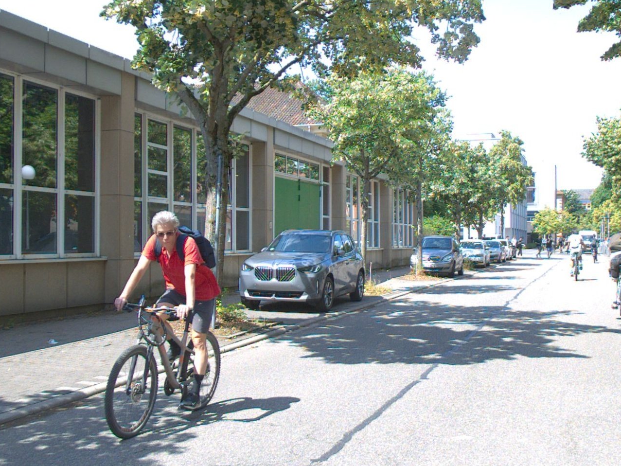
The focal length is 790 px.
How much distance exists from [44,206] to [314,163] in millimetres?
13665

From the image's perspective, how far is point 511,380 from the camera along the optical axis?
8.39 metres

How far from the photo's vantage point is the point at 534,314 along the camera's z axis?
51.3 ft

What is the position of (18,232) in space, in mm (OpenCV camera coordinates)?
(-5035, -12, 13698)

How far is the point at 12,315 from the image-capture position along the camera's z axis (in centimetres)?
1338

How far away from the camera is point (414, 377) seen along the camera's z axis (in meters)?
8.59

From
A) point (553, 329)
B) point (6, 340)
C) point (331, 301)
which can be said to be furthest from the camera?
point (331, 301)

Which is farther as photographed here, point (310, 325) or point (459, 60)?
point (310, 325)

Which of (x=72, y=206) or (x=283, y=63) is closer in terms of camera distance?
(x=72, y=206)

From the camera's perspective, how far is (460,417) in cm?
672

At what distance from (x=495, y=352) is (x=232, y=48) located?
247 inches

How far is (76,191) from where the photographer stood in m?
16.9

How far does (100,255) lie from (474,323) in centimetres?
748

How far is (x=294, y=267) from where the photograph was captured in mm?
15943

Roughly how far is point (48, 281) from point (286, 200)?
40.8 feet

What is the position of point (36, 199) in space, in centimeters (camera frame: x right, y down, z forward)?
(-562, -66, 1624)

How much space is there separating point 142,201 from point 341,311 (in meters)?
5.01

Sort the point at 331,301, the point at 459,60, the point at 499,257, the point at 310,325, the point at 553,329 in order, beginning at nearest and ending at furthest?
the point at 459,60, the point at 553,329, the point at 310,325, the point at 331,301, the point at 499,257

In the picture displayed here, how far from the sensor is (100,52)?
14856mm

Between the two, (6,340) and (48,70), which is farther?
(48,70)

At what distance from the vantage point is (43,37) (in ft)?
43.9

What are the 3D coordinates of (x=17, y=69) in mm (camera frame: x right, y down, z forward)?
(-4981, -2642, 13494)

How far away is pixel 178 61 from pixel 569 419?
6187 mm
